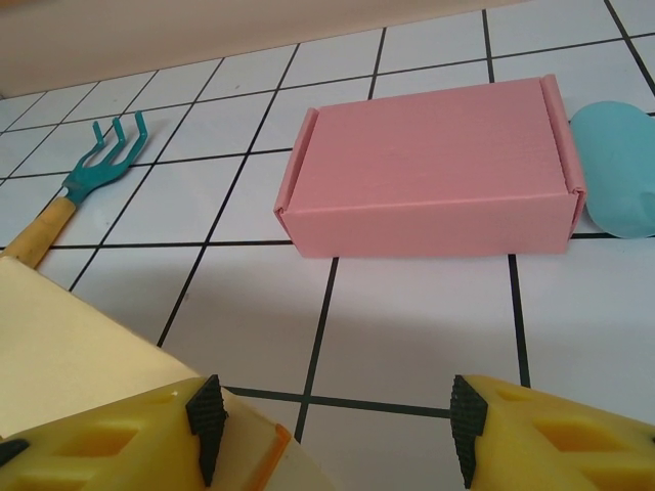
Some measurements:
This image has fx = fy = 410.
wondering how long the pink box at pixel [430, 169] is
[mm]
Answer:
156 mm
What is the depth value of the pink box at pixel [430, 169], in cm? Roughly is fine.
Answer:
22 cm
